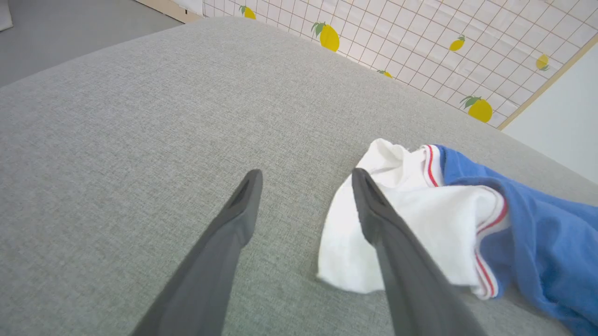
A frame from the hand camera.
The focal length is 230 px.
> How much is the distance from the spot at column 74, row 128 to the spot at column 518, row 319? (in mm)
333 mm
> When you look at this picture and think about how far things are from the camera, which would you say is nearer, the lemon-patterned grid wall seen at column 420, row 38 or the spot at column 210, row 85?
The spot at column 210, row 85
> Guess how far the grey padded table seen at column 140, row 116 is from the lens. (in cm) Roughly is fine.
18 cm
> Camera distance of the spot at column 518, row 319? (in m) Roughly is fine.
0.14 m
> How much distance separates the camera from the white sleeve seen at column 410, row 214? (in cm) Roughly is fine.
16 cm
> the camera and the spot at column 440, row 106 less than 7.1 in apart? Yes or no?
No
